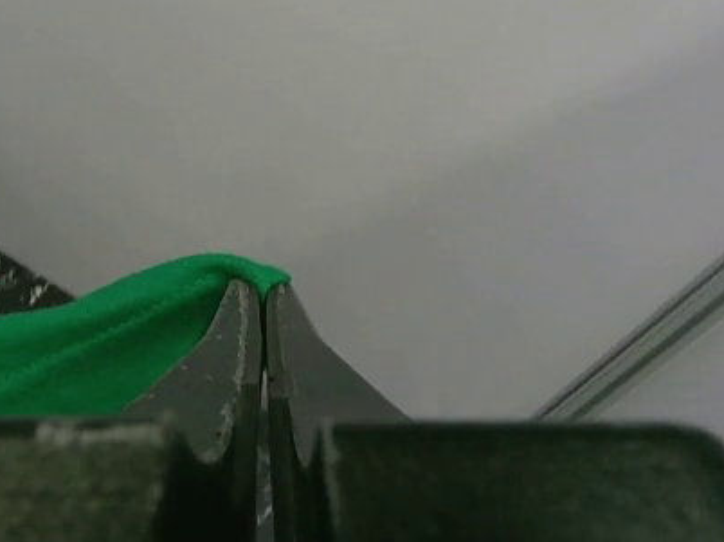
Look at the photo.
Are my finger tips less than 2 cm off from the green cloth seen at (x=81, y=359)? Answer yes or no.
No

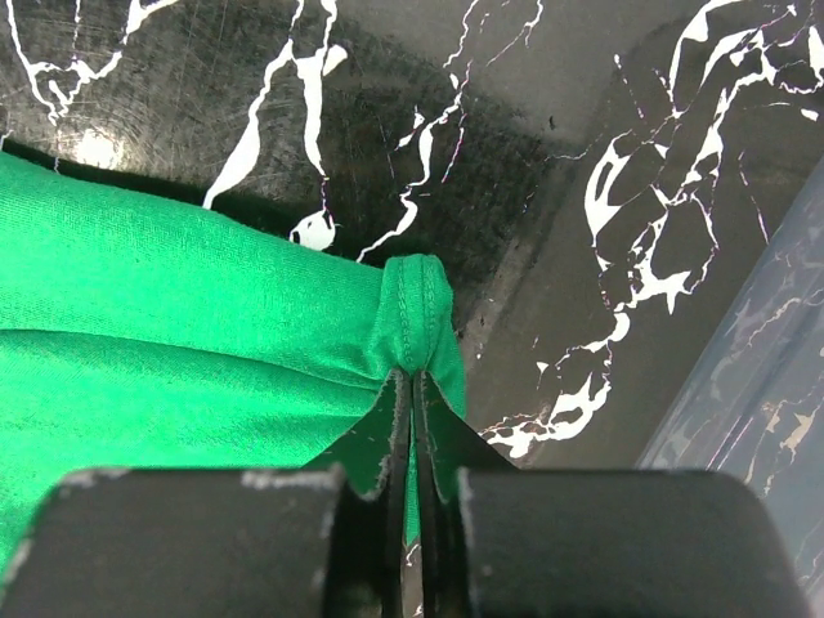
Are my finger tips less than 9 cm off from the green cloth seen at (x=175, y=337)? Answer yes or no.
Yes

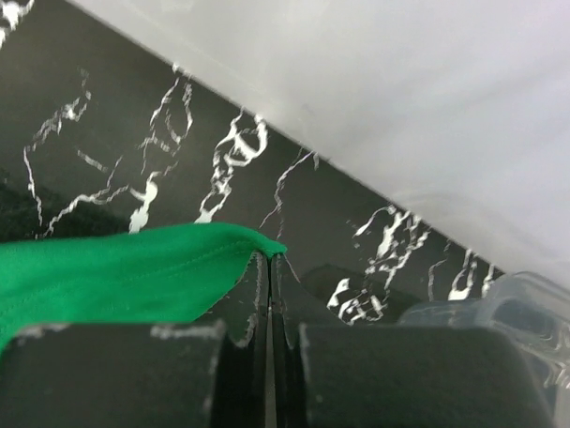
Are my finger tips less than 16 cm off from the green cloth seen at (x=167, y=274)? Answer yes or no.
Yes

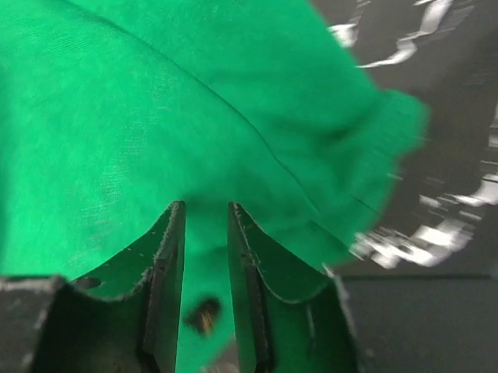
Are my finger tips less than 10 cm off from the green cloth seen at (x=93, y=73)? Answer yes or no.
Yes

